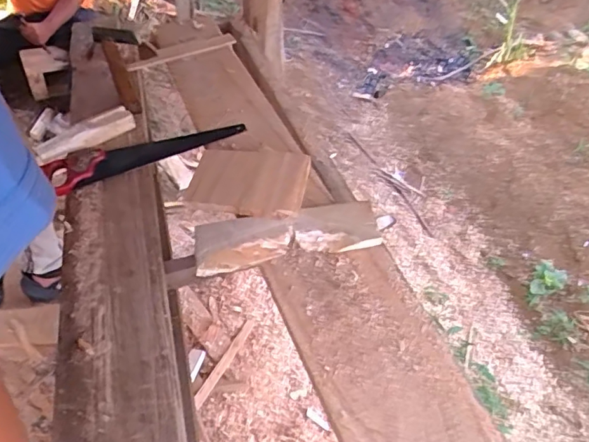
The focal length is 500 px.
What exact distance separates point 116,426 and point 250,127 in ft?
2.07

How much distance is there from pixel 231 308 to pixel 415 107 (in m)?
1.81

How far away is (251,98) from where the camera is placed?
1.07m

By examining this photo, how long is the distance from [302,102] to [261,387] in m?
1.80

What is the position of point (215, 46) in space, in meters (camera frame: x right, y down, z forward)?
(-0.197, -0.435, 1.242)

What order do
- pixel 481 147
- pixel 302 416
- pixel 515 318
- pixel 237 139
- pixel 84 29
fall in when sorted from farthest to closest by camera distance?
1. pixel 481 147
2. pixel 515 318
3. pixel 302 416
4. pixel 84 29
5. pixel 237 139

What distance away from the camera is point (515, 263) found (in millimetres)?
2255

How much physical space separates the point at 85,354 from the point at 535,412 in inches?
73.06

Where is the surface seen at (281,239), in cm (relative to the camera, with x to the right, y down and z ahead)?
(-2.1, 2.9, 78.7)

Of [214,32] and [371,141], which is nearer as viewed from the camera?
[214,32]

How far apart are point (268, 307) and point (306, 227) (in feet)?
2.55

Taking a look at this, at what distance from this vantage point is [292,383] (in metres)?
1.48

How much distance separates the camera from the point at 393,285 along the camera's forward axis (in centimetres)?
77.5

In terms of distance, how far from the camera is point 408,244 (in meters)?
2.29

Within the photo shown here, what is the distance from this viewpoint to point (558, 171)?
2.62m

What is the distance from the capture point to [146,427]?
23.87 inches

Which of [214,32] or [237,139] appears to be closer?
[237,139]

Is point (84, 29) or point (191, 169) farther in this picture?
point (191, 169)

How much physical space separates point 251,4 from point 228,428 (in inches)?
42.94

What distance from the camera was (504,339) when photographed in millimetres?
2114

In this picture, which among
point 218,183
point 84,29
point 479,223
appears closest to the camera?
point 218,183

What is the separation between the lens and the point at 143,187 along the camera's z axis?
2.999 feet

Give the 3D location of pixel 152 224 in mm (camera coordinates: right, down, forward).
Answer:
(-244, 6, 856)
